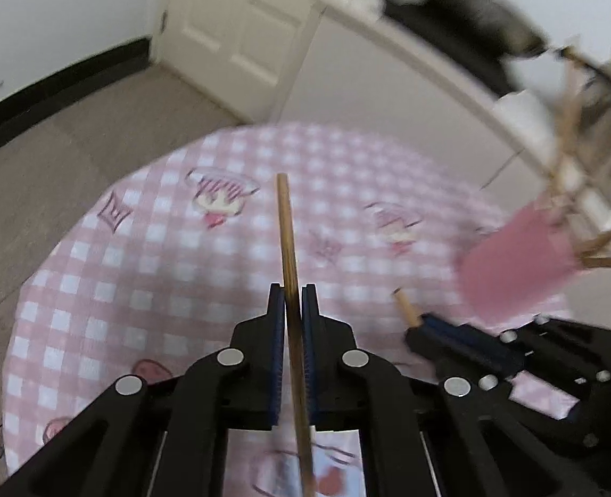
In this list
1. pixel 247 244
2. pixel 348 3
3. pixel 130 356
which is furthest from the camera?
pixel 348 3

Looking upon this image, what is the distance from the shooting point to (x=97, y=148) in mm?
991

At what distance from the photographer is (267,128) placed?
29.0 cm

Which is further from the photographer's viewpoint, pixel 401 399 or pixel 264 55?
pixel 264 55

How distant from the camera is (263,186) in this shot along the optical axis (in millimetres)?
254

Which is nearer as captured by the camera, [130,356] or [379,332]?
[130,356]

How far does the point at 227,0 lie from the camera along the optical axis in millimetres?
953

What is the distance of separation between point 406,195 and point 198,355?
0.778ft

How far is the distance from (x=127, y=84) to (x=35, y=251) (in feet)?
2.875

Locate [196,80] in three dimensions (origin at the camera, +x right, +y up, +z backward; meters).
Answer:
(-0.497, 0.757, -1.306)

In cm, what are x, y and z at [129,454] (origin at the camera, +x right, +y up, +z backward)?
(-3.5, -4.3, -5.1)

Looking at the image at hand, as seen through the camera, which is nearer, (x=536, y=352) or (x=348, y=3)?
(x=536, y=352)

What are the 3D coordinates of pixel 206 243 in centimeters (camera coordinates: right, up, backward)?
(-6.6, 0.3, -21.3)

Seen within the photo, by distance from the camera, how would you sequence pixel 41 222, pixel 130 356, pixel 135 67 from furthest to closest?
1. pixel 135 67
2. pixel 41 222
3. pixel 130 356

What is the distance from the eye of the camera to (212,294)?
0.647 ft

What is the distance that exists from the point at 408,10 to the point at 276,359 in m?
0.530

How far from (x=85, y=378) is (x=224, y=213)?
146 millimetres

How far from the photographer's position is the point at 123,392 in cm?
6.3

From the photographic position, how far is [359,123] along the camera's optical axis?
52.2cm

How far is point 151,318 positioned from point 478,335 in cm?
17.6

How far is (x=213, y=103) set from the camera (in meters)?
1.317

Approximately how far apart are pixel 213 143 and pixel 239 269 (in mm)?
116

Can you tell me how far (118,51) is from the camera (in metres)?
1.152
